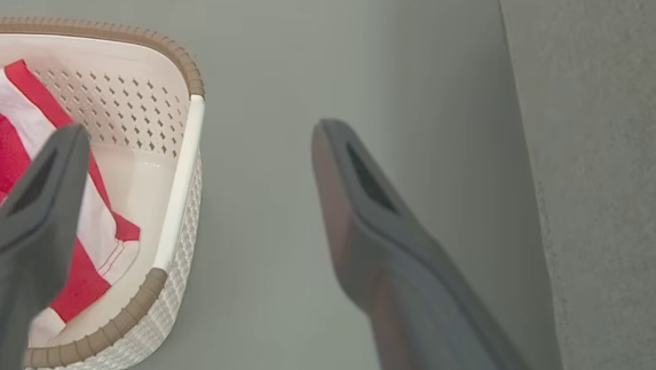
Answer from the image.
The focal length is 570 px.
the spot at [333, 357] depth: 17.4in.
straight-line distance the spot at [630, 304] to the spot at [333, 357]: 8.9in.
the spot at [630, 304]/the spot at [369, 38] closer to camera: The spot at [630, 304].
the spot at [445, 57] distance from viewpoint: 22.8in.
